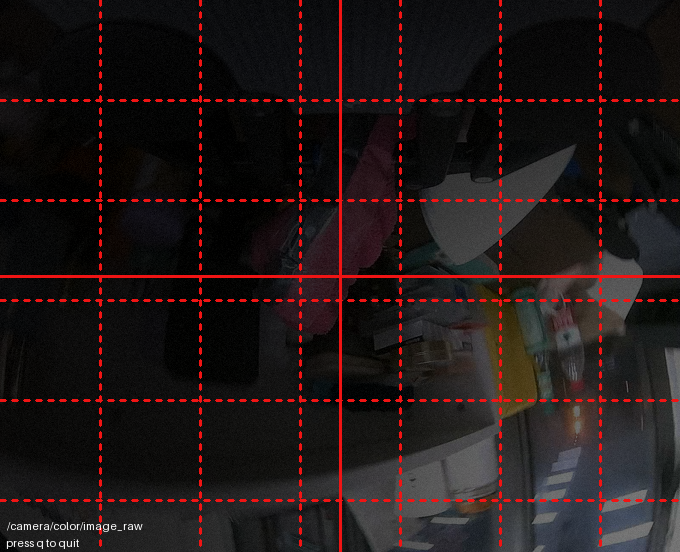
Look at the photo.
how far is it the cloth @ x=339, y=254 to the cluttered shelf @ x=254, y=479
135 mm
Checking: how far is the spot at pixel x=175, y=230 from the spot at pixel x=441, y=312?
286 mm
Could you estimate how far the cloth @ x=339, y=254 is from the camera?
111 mm
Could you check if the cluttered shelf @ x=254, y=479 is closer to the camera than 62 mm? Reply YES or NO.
NO
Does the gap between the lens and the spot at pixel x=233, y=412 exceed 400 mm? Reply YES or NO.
NO
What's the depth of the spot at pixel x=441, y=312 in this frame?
355 mm
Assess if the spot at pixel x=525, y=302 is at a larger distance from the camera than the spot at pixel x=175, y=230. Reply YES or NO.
YES
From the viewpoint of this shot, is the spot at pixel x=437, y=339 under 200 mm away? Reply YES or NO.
NO
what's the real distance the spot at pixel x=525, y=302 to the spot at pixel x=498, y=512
839 mm
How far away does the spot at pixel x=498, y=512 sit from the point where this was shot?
774 mm
